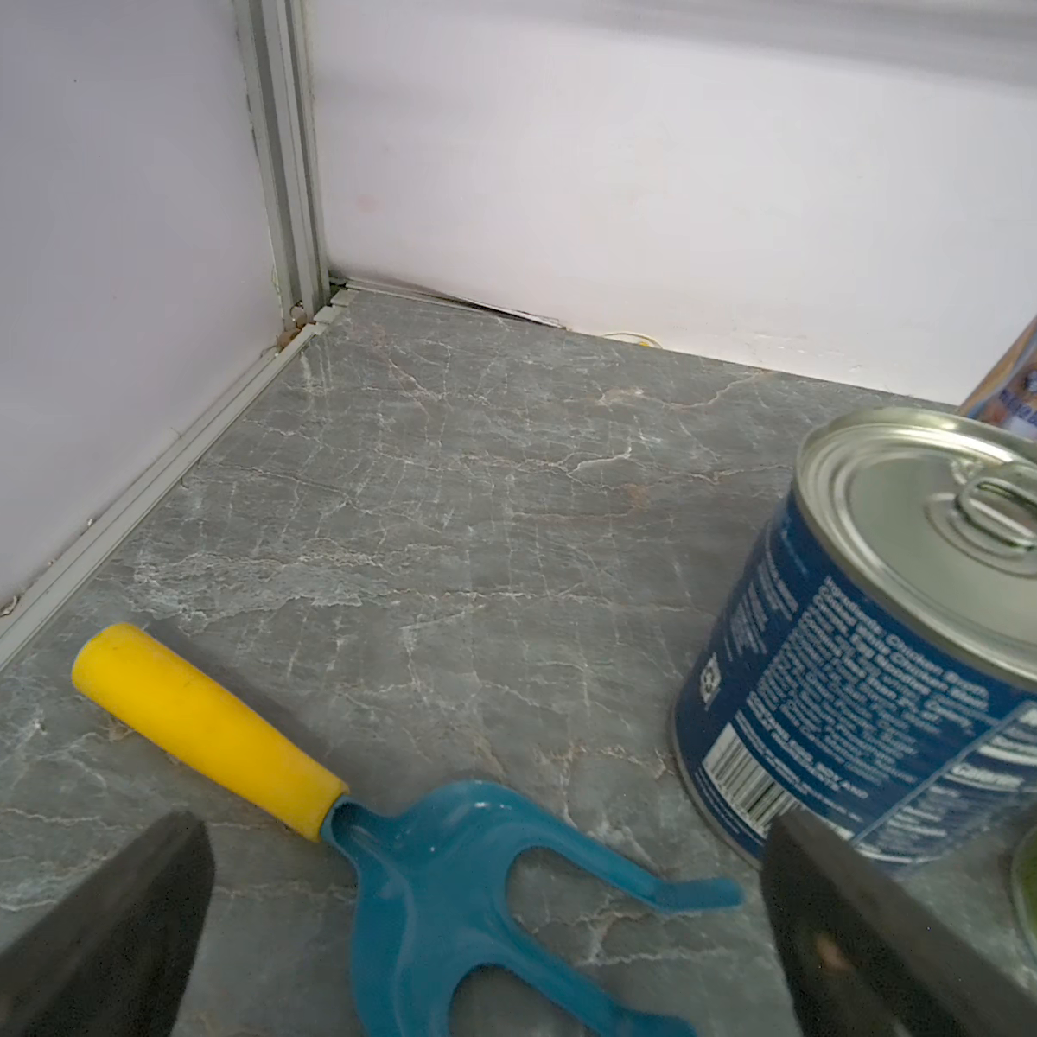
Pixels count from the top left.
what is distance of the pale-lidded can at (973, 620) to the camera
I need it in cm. The camera is 11.5 centimeters from the pale-lidded can at (973, 620).
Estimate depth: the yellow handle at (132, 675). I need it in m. 0.191 meters or so.
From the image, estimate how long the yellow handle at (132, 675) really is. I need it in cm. It's 9.8 centimeters long.
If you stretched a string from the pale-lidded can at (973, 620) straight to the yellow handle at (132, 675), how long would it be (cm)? Just about 22.7 centimeters.
